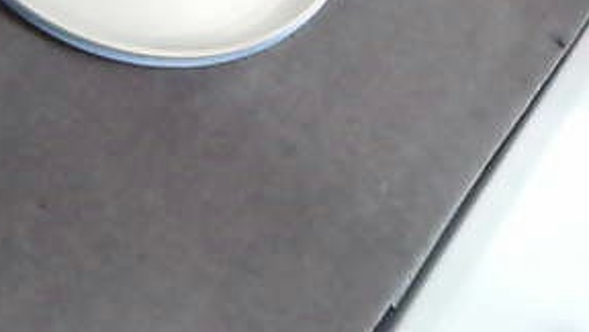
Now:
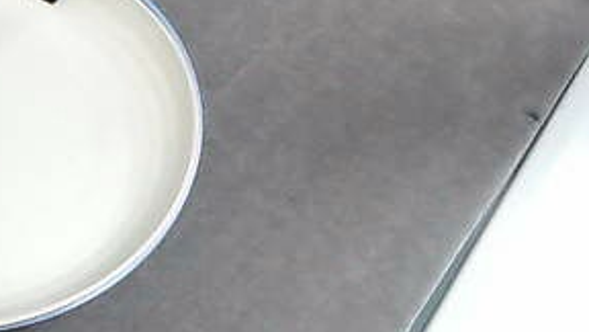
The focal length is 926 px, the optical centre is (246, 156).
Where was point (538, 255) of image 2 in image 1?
[549, 196]
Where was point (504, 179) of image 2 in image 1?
[522, 111]
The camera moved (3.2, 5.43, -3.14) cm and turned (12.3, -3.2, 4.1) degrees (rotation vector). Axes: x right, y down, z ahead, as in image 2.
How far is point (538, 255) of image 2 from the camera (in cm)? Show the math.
Match in image 1: (549, 196)
Lens distortion: small
With the camera's turn undone = (549, 196) rotated by (-12.3, 3.2, -4.1) degrees = (628, 378)
Disparity in y = 378 - 255 = 123 px
Pixels from centre = 378 - 156 = 222 px
Depth = (focal length × move down - pixels from centre × move ahead) / disparity = (926 × 5.43 - 222 × (-3.14)) / 123 = (5028.18 - (-697.08)) / 123 = 5725.26 / 123 = 46.5 cm
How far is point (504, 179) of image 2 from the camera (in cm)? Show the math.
Match in image 1: (522, 111)
Lens distortion: small
With the camera's turn undone = (522, 111) rotated by (-12.3, 3.2, -4.1) degrees = (586, 290)
Disparity in y = 290 - 179 = 111 px
Pixels from centre = 290 - 156 = 134 px
Depth = (focal length × move down - pixels from centre × move ahead) / disparity = (926 × 5.43 - 134 × (-3.14)) / 111 = (5028.18 - (-420.76)) / 111 = 5448.94 / 111 = 49.1 cm
